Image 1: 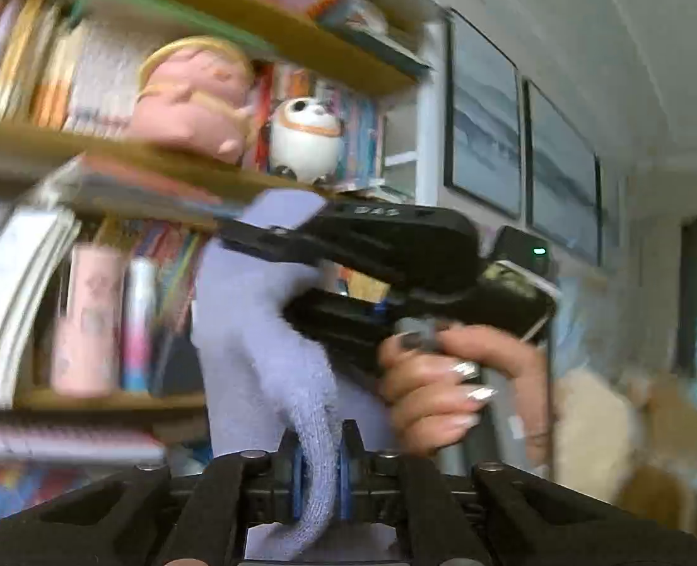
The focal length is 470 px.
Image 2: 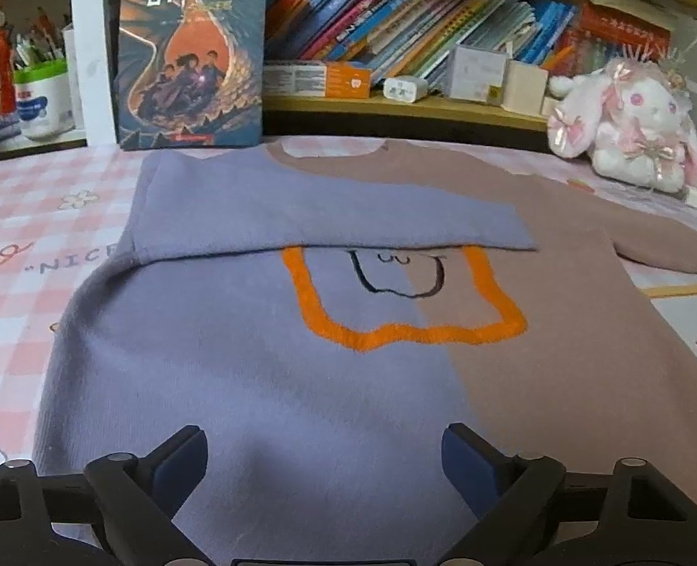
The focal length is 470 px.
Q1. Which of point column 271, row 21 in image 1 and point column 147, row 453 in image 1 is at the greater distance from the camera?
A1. point column 271, row 21 in image 1

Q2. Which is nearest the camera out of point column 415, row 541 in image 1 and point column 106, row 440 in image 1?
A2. point column 415, row 541 in image 1

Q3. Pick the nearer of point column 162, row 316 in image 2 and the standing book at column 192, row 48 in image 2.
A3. point column 162, row 316 in image 2

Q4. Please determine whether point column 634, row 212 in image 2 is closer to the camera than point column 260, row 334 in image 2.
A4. no

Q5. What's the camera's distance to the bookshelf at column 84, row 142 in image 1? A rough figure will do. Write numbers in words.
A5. four hundred fifty-eight millimetres

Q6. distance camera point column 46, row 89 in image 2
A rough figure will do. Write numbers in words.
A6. four hundred eighty-seven millimetres

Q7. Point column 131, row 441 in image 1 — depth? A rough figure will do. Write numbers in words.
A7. four hundred seventy-two millimetres

